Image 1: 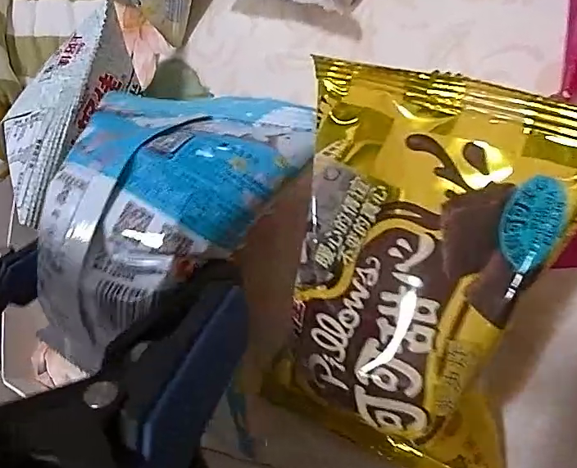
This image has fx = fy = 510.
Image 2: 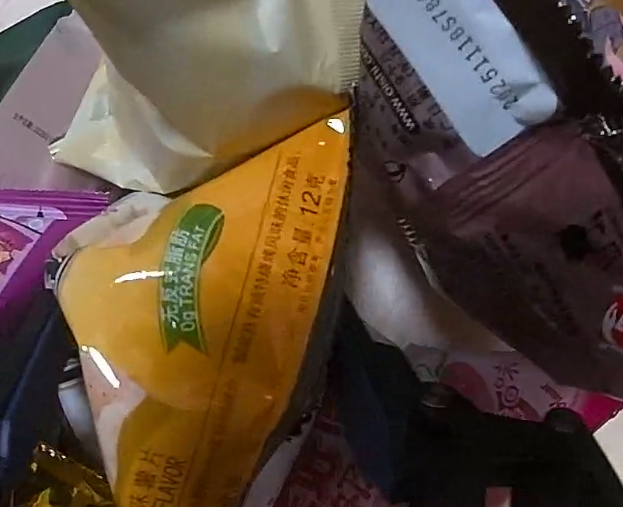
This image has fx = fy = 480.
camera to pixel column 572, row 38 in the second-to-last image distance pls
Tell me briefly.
It's 4.7 in away.
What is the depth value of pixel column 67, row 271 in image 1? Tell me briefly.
Maybe 6.0 in.
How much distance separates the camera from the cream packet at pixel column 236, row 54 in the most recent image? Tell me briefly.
I'd estimate 3.0 in.
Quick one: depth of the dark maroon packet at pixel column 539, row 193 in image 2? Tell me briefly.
The dark maroon packet at pixel column 539, row 193 in image 2 sits about 2.8 in away.
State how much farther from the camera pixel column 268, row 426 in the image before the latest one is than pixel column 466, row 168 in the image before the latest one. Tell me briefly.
Pixel column 268, row 426 in the image before the latest one is 2.6 in farther back.
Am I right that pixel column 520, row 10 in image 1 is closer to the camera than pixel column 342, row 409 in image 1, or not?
no
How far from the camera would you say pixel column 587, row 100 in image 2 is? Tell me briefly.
Close to 2.2 in.
